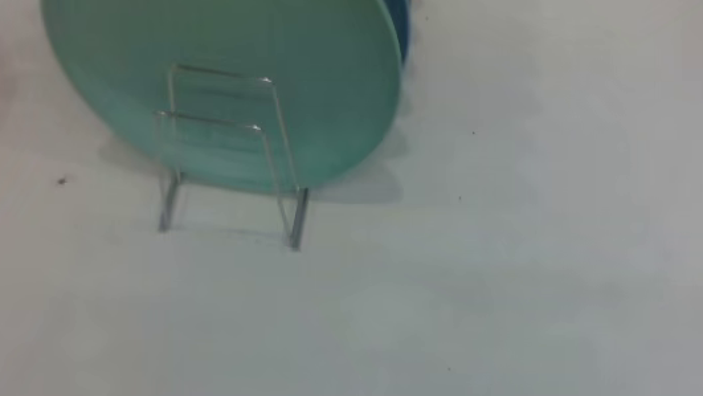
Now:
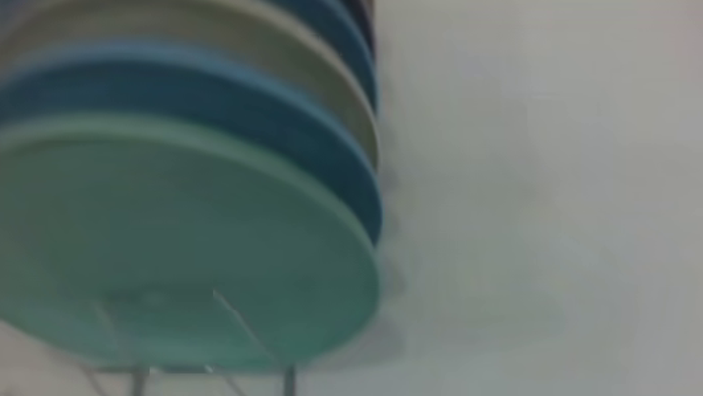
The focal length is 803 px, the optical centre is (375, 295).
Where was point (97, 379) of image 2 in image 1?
[137, 179]
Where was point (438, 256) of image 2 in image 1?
[440, 133]
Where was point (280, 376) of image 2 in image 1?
[294, 198]
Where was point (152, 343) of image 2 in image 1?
[195, 143]
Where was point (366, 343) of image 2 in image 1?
[370, 187]
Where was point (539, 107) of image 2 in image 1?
[541, 39]
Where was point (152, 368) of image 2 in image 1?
[187, 178]
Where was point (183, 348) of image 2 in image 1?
[219, 154]
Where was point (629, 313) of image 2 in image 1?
[592, 197]
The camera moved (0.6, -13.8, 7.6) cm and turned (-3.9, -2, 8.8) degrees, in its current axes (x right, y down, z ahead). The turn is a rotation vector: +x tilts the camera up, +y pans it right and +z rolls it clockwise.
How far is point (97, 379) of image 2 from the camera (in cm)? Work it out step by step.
Same point in image 1: (137, 179)
Lens distortion: small
Without the rotation = (137, 179) rotated by (3.9, 2, -8.8) degrees = (146, 160)
Disparity in y = 160 − 379 = -219 px
Pixels from centre = 160 − 295 = -135 px
Depth = (focal length × move down − pixels from centre × move ahead) ÷ disparity = (803 × (-13.8) − (-135) × 7.6) ÷ (-219) = (-11081.4 − (-1026)) ÷ (-219) = -10055.4 ÷ (-219) = 45.9 cm
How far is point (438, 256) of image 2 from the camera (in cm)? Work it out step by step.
Same point in image 1: (440, 133)
Lens distortion: small
Without the rotation = (440, 133) rotated by (3.9, 2, -8.8) degrees = (439, 64)
Disparity in y = 64 − 256 = -192 px
Pixels from centre = 64 − 295 = -231 px
Depth = (focal length × move down − pixels from centre × move ahead) ÷ disparity = (803 × (-13.8) − (-231) × 7.6) ÷ (-192) = (-11081.4 − (-1755.6)) ÷ (-192) = -9325.8 ÷ (-192) = 48.6 cm
